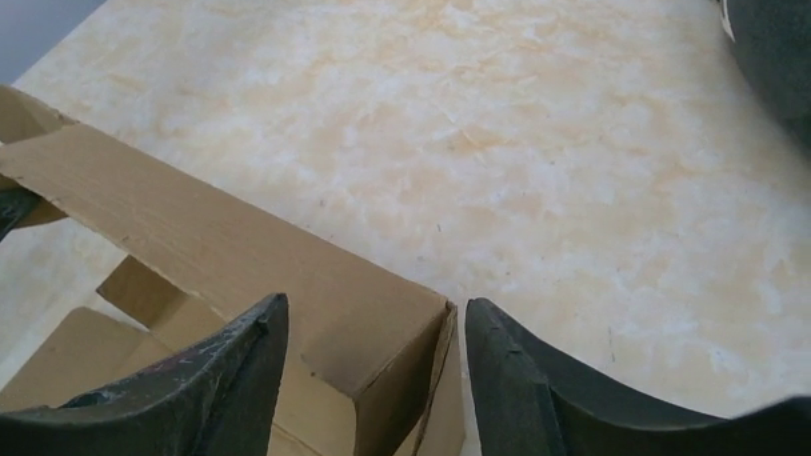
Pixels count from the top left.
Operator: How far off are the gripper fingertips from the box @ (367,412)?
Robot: 38 mm, roughly.
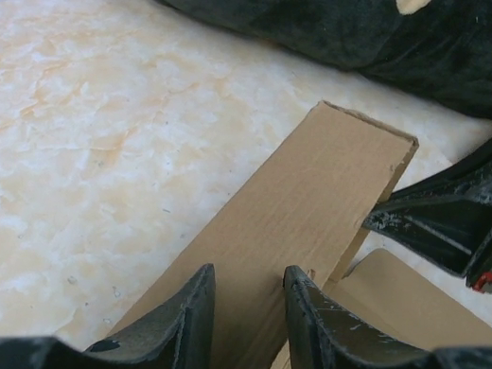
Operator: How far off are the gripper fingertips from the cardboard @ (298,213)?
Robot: 41 mm, roughly.
